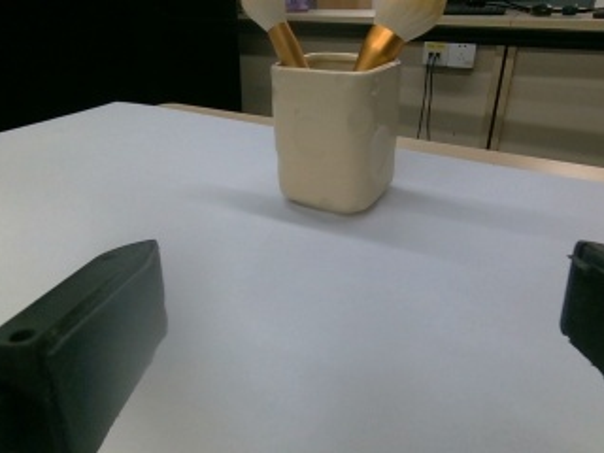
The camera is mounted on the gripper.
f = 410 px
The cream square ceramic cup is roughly 9.2 centimetres across.
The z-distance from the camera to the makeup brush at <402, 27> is 29.2 centimetres.
